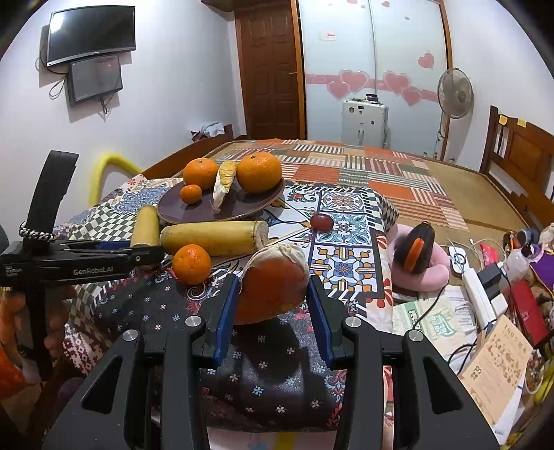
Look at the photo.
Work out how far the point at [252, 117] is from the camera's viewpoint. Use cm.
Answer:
Roughly 264.4 cm from the viewpoint.
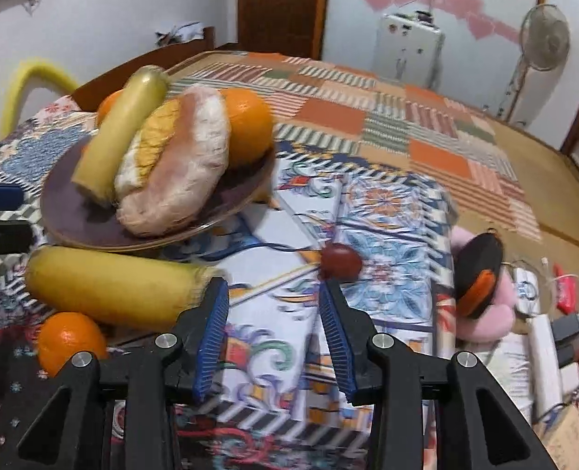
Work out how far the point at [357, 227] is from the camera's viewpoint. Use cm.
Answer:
Roughly 19.5 cm from the viewpoint.
